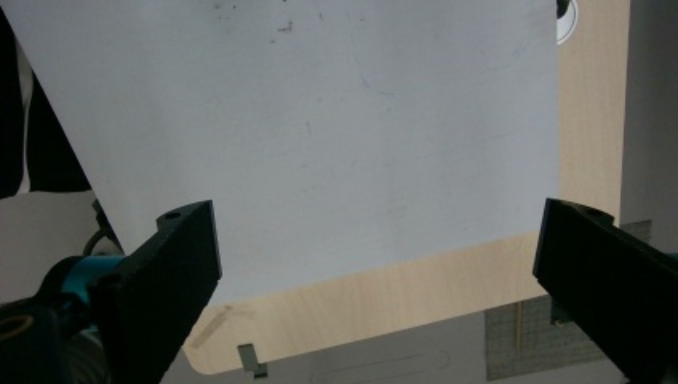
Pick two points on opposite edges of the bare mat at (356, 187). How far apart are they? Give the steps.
Real size ≈ 52.8 cm
Edges: (91, 187), (557, 187)
Size in the image = 557 − 91 = 466 px
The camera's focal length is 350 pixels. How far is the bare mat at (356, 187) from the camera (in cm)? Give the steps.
Distance from the camera = focal length × real size / size in the image = 350 × 52.8 / 466 = 39.7 cm
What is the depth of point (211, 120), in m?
0.354
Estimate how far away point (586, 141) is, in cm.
42.5
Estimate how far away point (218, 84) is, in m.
0.342
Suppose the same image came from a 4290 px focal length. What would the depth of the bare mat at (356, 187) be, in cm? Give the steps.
Distance from the camera = focal length × real size / size in the image = 4290 × 52.8 / 466 = 486.1 cm
